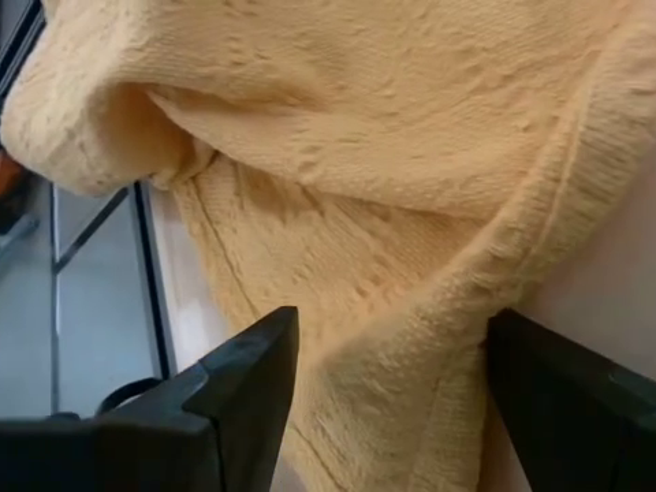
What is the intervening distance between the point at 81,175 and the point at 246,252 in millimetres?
70

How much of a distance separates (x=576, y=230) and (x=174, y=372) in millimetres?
157

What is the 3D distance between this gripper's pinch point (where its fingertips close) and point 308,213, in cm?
4.9

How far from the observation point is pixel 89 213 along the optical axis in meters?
0.269

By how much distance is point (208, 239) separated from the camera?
0.568 ft

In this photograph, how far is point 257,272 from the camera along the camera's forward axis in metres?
0.153

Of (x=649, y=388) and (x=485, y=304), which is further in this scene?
(x=485, y=304)

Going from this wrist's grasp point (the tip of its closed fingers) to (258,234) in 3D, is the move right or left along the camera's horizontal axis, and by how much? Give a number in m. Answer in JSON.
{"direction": "left", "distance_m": 0.041}

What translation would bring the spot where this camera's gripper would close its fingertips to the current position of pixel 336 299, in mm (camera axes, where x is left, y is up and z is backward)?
(14, 3, -21)

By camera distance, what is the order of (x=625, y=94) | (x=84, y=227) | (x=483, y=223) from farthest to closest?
(x=84, y=227) > (x=483, y=223) > (x=625, y=94)

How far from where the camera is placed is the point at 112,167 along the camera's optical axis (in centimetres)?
16.4

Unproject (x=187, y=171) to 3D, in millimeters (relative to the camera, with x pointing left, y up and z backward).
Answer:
(57, 30, -183)

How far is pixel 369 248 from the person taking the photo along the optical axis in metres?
0.126

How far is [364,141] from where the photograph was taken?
0.125 metres

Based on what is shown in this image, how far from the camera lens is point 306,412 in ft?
0.392

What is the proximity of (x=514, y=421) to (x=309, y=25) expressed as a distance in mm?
123

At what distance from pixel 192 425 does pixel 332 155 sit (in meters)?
0.090

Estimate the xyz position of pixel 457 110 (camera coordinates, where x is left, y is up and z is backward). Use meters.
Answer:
(-0.034, 0.036, -0.114)

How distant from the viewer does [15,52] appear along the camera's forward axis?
40.3 cm

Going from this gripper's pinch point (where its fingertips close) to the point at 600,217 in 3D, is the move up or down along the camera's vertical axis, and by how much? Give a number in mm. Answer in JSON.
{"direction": "up", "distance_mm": 24}

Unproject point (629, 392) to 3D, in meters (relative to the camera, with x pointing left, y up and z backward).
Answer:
(-0.042, -0.021, -0.060)

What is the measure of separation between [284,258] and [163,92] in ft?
0.223

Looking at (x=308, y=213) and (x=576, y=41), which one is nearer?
(x=576, y=41)

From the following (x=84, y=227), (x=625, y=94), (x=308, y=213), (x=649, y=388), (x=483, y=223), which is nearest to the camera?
(x=649, y=388)

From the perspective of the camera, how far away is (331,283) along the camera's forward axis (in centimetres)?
13.2

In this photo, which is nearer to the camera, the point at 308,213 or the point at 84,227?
the point at 308,213

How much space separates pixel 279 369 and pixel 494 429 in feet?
0.180
